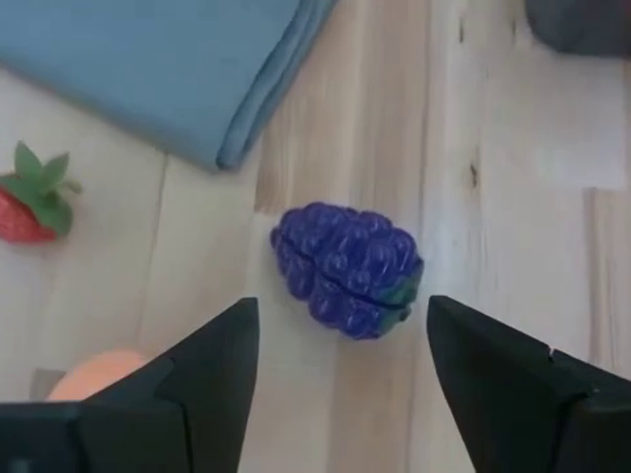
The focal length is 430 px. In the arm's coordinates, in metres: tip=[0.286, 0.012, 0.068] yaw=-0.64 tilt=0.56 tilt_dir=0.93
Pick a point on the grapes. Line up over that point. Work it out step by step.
Grapes: pixel (345, 268)
Going straight down, the gripper lands at: (332, 315)
Error right in the image ≈ 0.004 m
Error up in the image ≈ 0.016 m
Image right, in the arm's axes = (cos(yaw), sin(yaw)) = (cos(-0.64), sin(-0.64)) = (0.802, -0.597)
Image up, in the arm's axes = (-sin(yaw), cos(yaw)) = (0.597, 0.802)
Move = error right * image right + error up * image up = 0.004 * (0.802, -0.597) + 0.016 * (0.597, 0.802) = (0.013, 0.010) m
New position = tip + move = (0.286, 0.012) + (0.013, 0.010) = (0.299, 0.022) m
Distance to move = sqrt(0.013^2 + 0.010^2) = 0.016 m
Lined up before the move (within 0.02 m)? 0.016 < 0.02, so yes
